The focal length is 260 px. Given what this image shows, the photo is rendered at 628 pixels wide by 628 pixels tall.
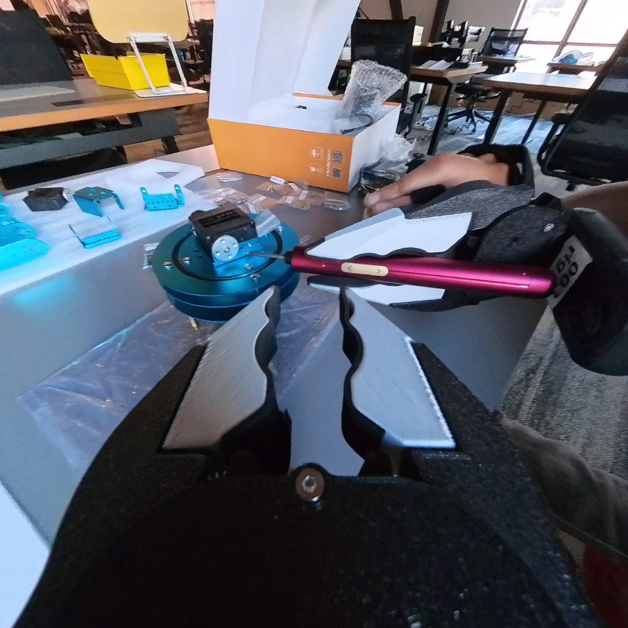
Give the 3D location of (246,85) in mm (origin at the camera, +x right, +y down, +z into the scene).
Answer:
(-107, -362, 417)

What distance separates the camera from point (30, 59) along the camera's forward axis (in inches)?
49.42

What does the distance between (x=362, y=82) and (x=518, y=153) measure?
546mm

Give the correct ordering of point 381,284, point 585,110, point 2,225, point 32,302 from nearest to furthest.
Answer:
point 381,284, point 32,302, point 2,225, point 585,110

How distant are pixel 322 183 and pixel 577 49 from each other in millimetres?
6316

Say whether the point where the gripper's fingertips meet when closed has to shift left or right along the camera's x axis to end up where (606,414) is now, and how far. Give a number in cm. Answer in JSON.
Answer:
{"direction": "right", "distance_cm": 109.3}

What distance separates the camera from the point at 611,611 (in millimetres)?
232

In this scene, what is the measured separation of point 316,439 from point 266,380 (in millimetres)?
133

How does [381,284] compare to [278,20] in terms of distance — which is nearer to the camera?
[381,284]

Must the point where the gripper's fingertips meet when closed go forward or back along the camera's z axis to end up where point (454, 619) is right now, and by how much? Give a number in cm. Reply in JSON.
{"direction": "back", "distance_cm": 11.5}

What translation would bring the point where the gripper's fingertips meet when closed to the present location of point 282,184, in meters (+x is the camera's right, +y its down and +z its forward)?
(-0.058, -0.224, 0.333)

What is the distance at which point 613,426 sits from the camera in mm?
953

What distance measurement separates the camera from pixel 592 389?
1.051m

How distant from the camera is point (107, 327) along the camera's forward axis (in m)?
0.256

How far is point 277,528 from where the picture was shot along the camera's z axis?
46 millimetres

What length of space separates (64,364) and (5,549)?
0.418 feet

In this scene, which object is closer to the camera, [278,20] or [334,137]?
[334,137]

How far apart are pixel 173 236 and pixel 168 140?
55.04 inches

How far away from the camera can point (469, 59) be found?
2.102 m

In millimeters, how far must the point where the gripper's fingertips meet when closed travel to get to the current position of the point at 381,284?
60

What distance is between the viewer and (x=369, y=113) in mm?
555

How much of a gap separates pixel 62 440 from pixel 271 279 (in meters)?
0.186

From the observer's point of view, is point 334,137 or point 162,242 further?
point 334,137

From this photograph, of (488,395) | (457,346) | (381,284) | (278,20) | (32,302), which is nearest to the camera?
(381,284)

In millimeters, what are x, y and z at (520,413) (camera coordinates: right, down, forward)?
(768, 370, 979)

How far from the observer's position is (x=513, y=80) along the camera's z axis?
1761mm

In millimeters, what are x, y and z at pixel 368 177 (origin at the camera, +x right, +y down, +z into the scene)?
(98, -246, 473)
